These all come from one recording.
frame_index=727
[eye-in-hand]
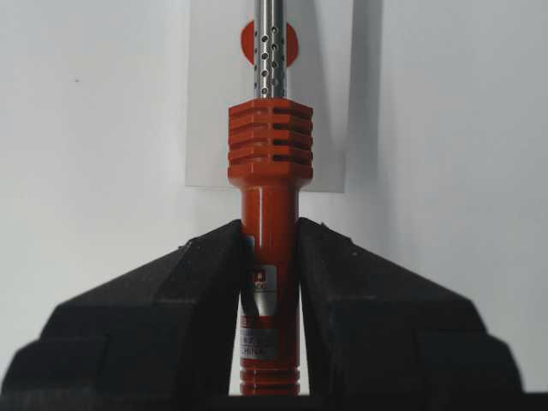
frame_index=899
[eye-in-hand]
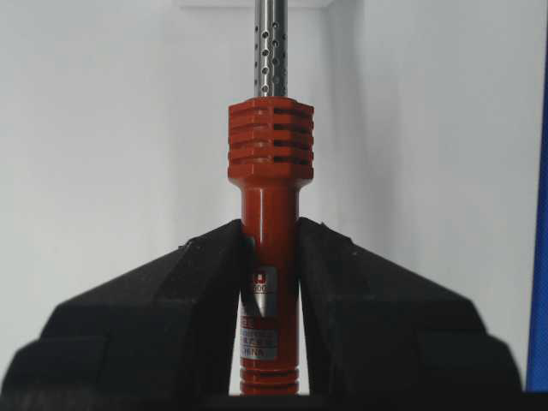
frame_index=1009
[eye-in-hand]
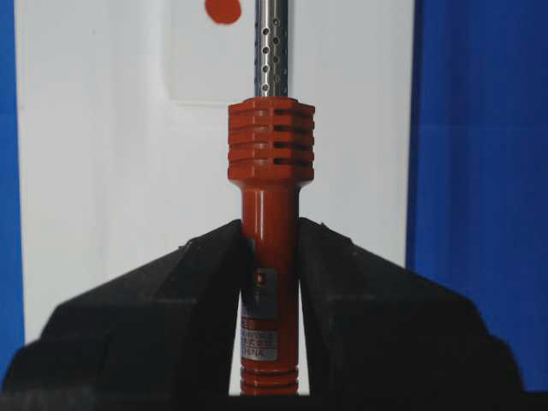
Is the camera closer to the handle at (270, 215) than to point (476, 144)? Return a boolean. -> true
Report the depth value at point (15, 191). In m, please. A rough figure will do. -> 0.31 meters
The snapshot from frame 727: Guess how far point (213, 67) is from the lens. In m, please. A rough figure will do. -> 0.19 meters
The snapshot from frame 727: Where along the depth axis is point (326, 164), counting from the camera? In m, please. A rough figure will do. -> 0.19 meters
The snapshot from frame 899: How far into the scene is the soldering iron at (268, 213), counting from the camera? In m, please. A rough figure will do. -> 0.15 meters
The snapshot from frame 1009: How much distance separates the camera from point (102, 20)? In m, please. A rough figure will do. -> 0.31 meters
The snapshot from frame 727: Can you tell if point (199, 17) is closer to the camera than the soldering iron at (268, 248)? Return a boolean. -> false
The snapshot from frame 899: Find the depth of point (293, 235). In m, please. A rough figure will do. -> 0.15 meters
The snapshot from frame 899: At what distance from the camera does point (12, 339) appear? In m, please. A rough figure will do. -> 0.22 meters
